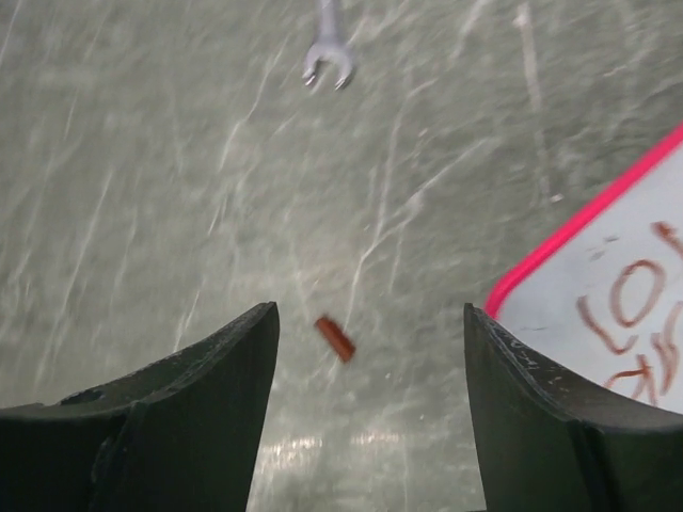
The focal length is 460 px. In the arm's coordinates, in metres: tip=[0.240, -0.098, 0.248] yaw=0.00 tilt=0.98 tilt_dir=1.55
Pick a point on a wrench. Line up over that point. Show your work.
Wrench: pixel (330, 50)
Spot straight below the gripper: (374, 306)
Offset right in the image ≈ -0.042 m
Offset up in the image ≈ 0.222 m
Image right, in the arm's axes = (cos(yaw), sin(yaw)) = (cos(0.00), sin(0.00)) = (1.000, 0.000)
Image up, in the arm's axes = (-sin(yaw), cos(yaw)) = (0.000, 1.000)
Move = offset right × image right + offset up × image up = -0.042 × (1.000, 0.000) + 0.222 × (0.000, 1.000) = (-0.042, 0.222) m
New position = tip + move = (0.240, -0.098) + (-0.042, 0.222) = (0.198, 0.124) m
Length of the move = √((-0.042)² + 0.222²) = 0.226 m
Lined up before moving (within 0.02 m)? 0.226 ≥ 0.02, so no
